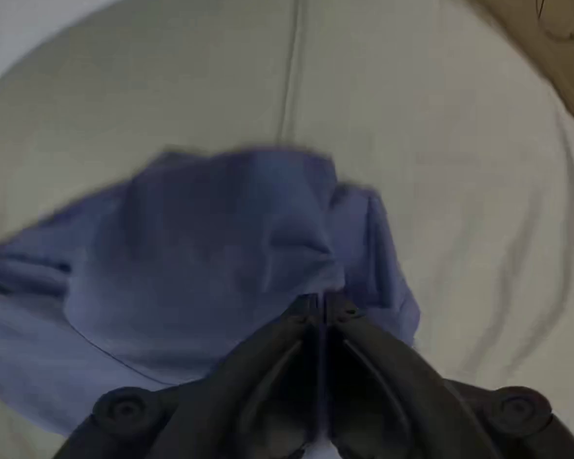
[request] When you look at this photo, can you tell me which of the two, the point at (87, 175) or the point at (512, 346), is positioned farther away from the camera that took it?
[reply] The point at (87, 175).
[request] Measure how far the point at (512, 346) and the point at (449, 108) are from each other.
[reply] Roughly 21 centimetres.
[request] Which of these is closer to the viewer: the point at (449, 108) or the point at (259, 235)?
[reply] The point at (259, 235).
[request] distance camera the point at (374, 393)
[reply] Roughly 7 centimetres.
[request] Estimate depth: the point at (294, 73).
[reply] Roughly 24 centimetres.
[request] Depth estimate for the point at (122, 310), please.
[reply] Roughly 17 centimetres.
